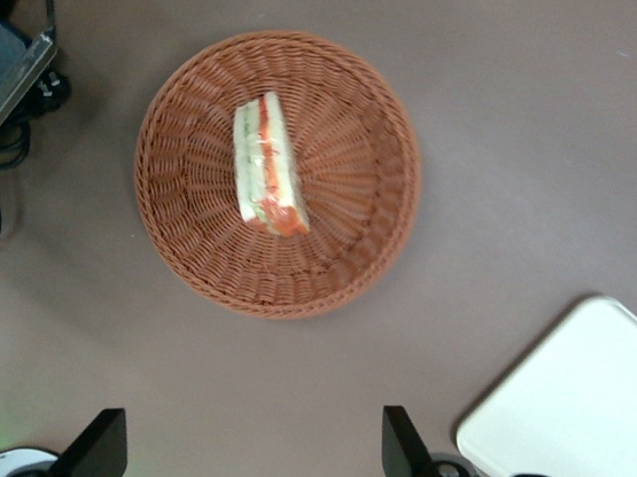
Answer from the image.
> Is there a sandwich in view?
yes
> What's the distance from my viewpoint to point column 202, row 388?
Roughly 57.1 centimeters.
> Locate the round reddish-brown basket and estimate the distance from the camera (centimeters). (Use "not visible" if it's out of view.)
column 360, row 127, 48.0 centimeters
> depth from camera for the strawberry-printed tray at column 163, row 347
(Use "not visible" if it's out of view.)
not visible
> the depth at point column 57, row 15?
48.2 centimeters.
